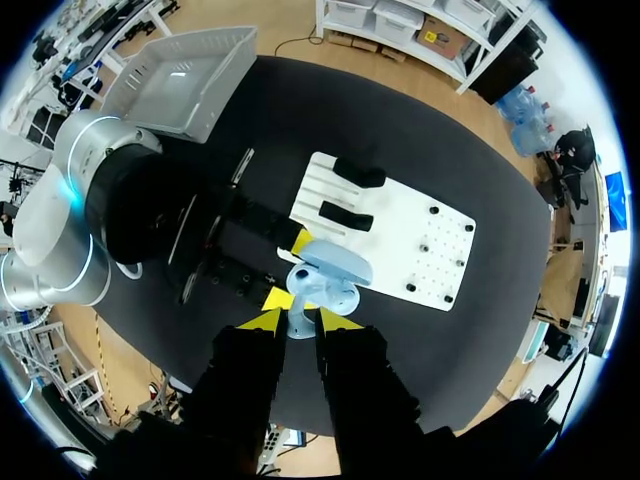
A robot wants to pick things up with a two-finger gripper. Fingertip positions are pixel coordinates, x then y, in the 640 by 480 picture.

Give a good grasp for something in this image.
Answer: [[338, 232], [348, 203]]

